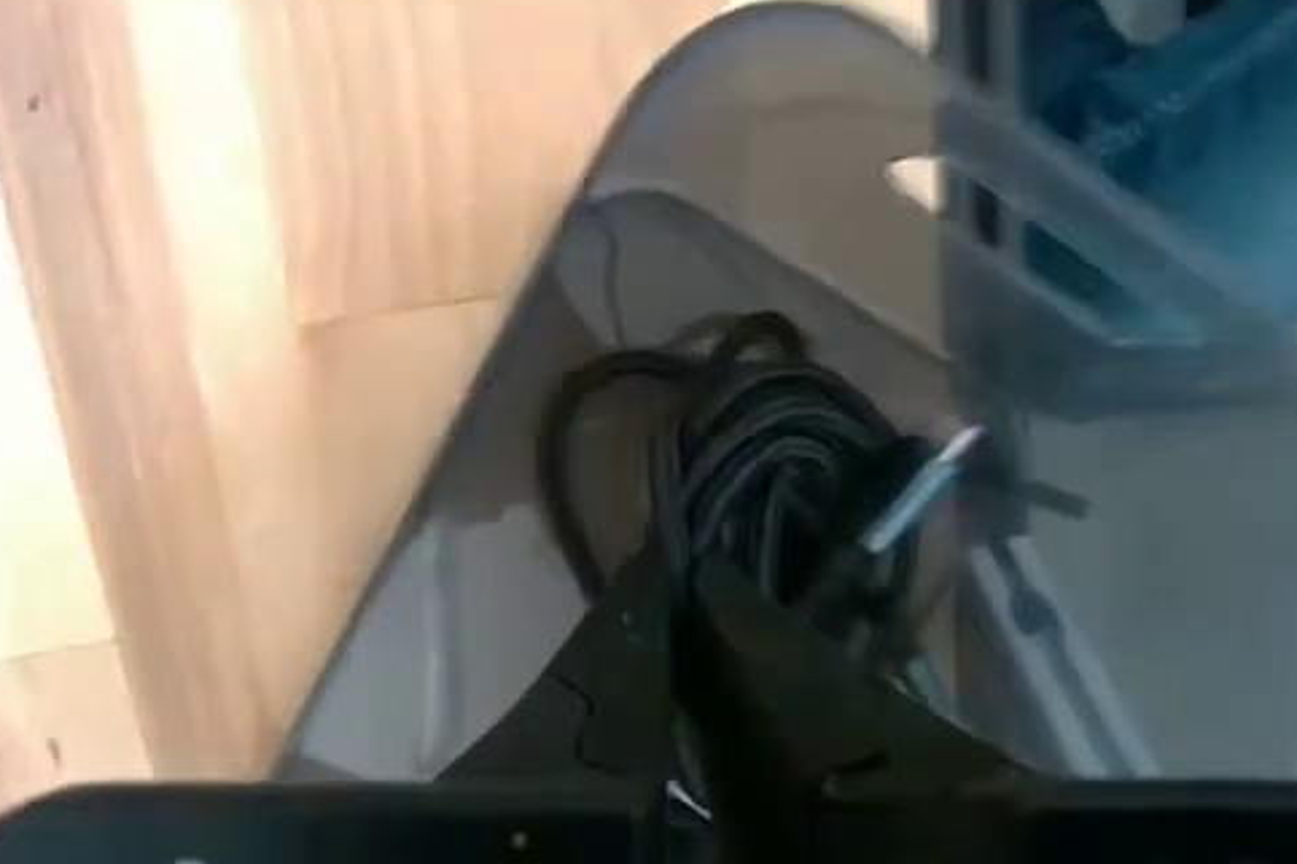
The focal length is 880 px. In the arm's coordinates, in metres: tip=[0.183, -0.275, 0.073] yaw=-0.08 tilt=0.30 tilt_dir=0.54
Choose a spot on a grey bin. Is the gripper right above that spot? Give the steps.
Grey bin: pixel (520, 475)
Where the gripper would land: (544, 475)
Error right in the picture ~ -0.005 m
Error up in the picture ~ 0.001 m
Picture right, in the arm's axes = (cos(yaw), sin(yaw)) = (cos(-0.08), sin(-0.08)) = (0.997, -0.080)
Picture up, in the arm's axes = (-sin(yaw), cos(yaw)) = (0.080, 0.997)
Move = error right * picture right + error up * picture up = -0.005 * (0.997, -0.080) + 0.001 * (0.080, 0.997) = (-0.005, 0.001) m
New position = tip + move = (0.183, -0.275) + (-0.005, 0.001) = (0.178, -0.274) m
Length of the move = sqrt((-0.005)**2 + 0.001**2) = 0.005 m
Lined up (within 0.02 m)? 0.005 < 0.02, so yes
